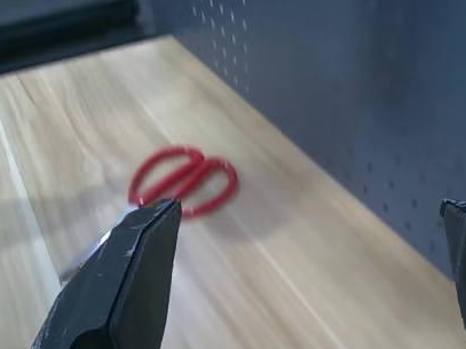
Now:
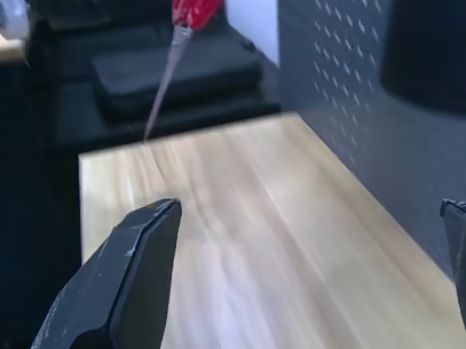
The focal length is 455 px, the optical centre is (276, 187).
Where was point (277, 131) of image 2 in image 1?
[153, 53]
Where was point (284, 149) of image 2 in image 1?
[161, 70]
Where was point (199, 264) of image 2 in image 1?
[81, 179]
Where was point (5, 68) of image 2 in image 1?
out of view
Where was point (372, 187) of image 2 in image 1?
[246, 95]
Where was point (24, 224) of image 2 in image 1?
out of view
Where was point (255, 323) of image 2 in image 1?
hidden
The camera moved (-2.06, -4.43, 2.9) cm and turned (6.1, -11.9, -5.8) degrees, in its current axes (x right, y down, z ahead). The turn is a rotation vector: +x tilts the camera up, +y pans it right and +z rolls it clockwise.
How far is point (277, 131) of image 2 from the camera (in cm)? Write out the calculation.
Same point in image 1: (153, 53)
Lens distortion: small
With the camera's turn undone = (153, 53) rotated by (-6.1, 11.9, 5.8) degrees = (263, 101)
Disparity in y = 101 − 131 = -30 px
Pixels from centre = 101 − 187 = -86 px
Depth = (focal length × move down − pixels from centre × move ahead) / disparity = (455 × (-4.43) − (-86) × 2.9) / (-30) = (-2015.65 − (-249.4)) / (-30) = -1766.25 / (-30) = 58.9 cm
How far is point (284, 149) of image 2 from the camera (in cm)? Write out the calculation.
Same point in image 1: (161, 70)
Lens distortion: small
With the camera's turn undone = (161, 70) rotated by (-6.1, 11.9, 5.8) degrees = (268, 117)
Disparity in y = 117 − 149 = -32 px
Pixels from centre = 117 − 187 = -70 px
Depth = (focal length × move down − pixels from centre × move ahead) / disparity = (455 × (-4.43) − (-70) × 2.9) / (-32) = (-2015.65 − (-203)) / (-32) = -1812.65 / (-32) = 56.6 cm
